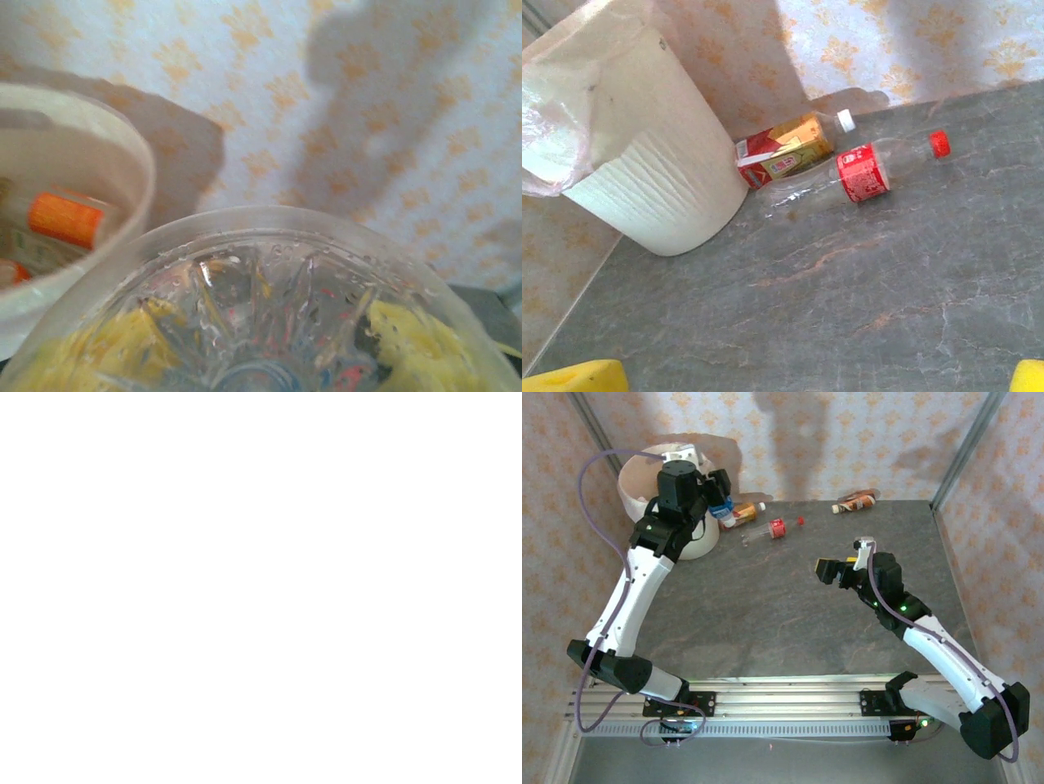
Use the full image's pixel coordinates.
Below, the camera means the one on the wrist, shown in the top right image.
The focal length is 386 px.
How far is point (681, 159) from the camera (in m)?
0.502
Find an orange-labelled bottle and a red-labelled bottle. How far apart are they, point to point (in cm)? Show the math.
Orange-labelled bottle: pixel (789, 148), depth: about 54.7 cm
Red-labelled bottle: pixel (863, 172), depth: about 44.2 cm
Gap across the image: about 10.6 cm
Depth gap = 54.7 - 44.2 = 10.5 cm
Total distance = sqrt(gap across the image^2 + depth gap^2) = sqrt(10.6^2 + 10.5^2) = 14.9 cm
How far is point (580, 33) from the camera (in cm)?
38.2
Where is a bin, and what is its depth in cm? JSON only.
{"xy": [667, 187], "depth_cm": 50.5}
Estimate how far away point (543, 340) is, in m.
0.687
